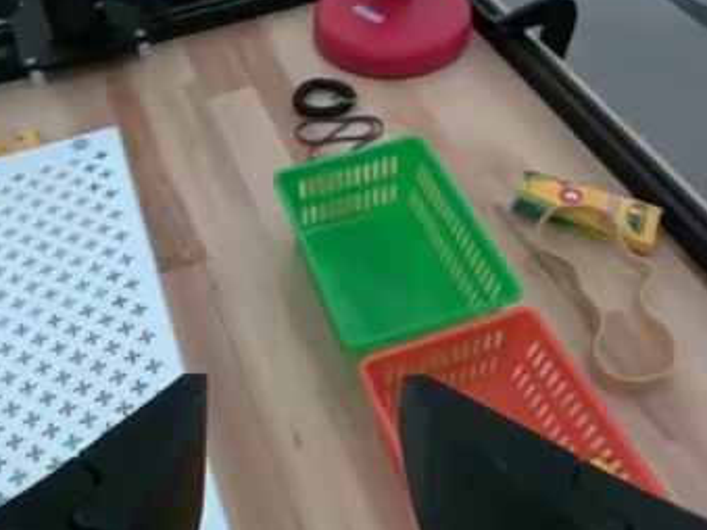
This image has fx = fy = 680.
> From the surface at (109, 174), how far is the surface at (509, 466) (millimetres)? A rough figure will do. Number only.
330
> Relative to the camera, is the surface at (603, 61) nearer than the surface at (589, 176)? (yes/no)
no
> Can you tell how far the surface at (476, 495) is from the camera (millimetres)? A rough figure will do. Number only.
80
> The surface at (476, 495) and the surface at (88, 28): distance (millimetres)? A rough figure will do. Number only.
659
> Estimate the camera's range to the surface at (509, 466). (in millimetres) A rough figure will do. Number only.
75
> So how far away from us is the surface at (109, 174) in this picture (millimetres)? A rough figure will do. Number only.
360
